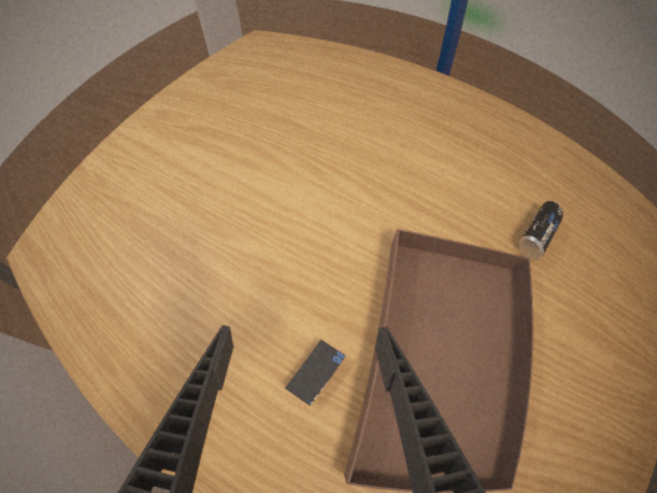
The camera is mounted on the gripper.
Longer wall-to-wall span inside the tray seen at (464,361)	13.7 inches
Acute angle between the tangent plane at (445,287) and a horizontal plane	0°
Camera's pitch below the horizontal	62°
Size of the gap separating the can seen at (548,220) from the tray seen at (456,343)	1.4 inches
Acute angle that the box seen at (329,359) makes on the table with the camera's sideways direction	56°
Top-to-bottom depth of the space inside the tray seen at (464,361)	1.7 inches
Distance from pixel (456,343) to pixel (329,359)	7.4 inches
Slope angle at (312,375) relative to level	0°
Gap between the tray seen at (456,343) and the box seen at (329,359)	1.5 inches
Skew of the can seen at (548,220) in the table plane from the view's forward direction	48°
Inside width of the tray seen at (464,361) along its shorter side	9.0 inches
